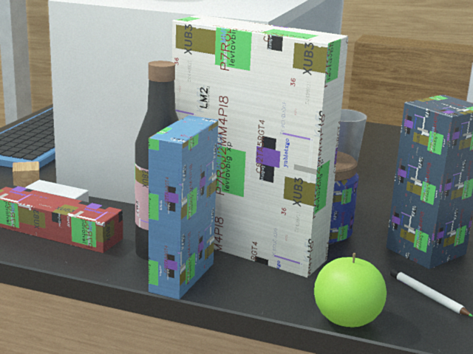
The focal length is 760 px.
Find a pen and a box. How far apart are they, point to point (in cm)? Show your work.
Pen: at (429, 293), depth ≈ 83.8 cm
Box: at (60, 218), depth ≈ 91.7 cm
Offset in the image plane ≈ 43.3 cm
Depth offset = 91.7 - 83.8 = 7.9 cm
Distance = √(offset in the image plane² + depth offset²) = √(43.3² + 7.9²) = 44.0 cm
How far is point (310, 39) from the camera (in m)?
0.790
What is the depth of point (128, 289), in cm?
83.3
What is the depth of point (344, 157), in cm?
96.4
